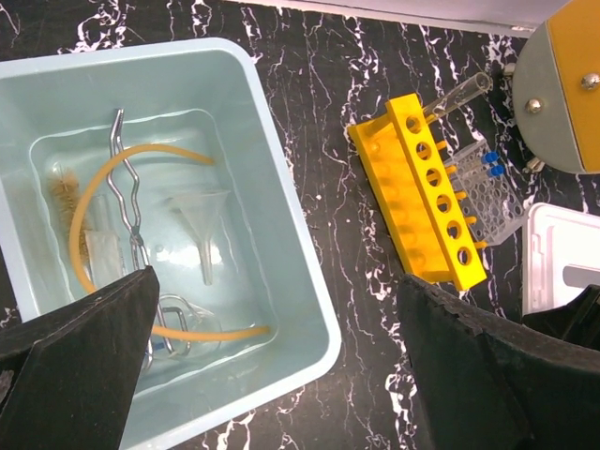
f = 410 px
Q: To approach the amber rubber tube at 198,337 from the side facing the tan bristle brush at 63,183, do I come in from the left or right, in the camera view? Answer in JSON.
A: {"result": "left"}
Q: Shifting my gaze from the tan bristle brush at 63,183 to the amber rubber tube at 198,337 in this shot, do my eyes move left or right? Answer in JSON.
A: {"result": "right"}
